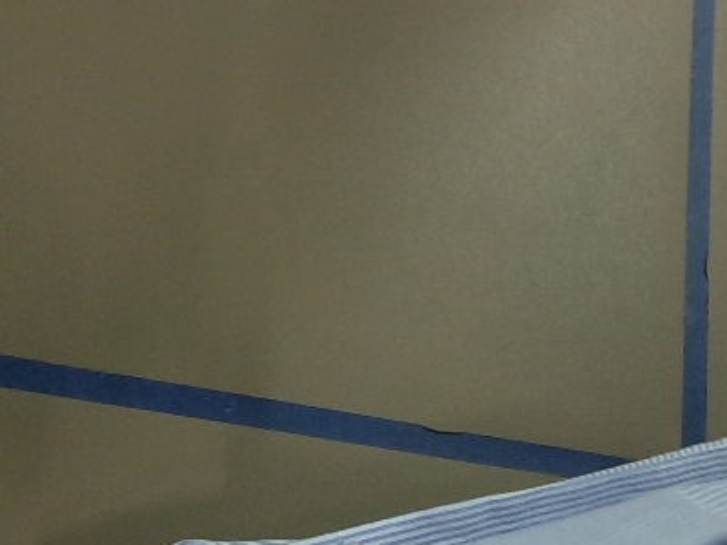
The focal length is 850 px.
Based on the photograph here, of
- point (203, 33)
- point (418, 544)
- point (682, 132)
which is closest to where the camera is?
point (418, 544)

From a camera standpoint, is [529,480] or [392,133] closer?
[529,480]

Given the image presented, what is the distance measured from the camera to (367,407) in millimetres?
279

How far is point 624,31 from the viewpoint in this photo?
0.341 metres

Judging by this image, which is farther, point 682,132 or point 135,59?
point 682,132

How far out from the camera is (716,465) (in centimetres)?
28.9

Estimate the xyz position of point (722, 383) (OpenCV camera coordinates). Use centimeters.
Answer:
(13.0, 4.0, 30.6)

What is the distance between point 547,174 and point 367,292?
8.4 cm

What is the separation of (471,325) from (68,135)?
0.491 ft

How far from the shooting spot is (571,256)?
0.309 m

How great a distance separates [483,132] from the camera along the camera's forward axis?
1.039 feet

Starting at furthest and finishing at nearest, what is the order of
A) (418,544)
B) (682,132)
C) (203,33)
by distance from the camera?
(682,132) > (203,33) > (418,544)

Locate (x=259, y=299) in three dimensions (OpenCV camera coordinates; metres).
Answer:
(-0.035, 0.009, 0.282)

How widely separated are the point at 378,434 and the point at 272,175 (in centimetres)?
9.6

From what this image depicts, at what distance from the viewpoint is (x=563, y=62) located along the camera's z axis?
33.2cm

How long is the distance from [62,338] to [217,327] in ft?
0.158

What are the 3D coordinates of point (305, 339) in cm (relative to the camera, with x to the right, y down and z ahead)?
(-1.9, 2.2, 28.1)

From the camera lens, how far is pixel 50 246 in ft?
0.896

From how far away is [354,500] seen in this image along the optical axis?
26.9cm

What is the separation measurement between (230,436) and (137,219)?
0.078 meters

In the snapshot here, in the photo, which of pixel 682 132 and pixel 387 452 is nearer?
pixel 387 452

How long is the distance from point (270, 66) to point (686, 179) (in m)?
0.163

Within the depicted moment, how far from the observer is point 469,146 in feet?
1.030
